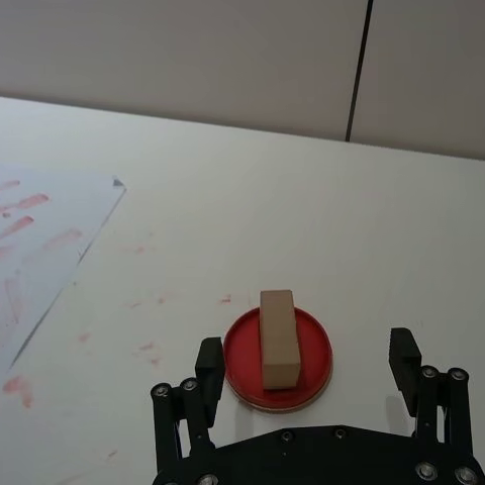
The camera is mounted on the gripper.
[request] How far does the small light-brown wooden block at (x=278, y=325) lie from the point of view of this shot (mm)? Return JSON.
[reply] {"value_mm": 215}
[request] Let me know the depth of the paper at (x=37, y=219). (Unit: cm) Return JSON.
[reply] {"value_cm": 32.0}
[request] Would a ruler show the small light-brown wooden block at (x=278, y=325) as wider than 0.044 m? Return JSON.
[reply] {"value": false}
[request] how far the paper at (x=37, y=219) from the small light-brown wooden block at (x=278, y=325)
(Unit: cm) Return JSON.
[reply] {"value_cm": 23.4}
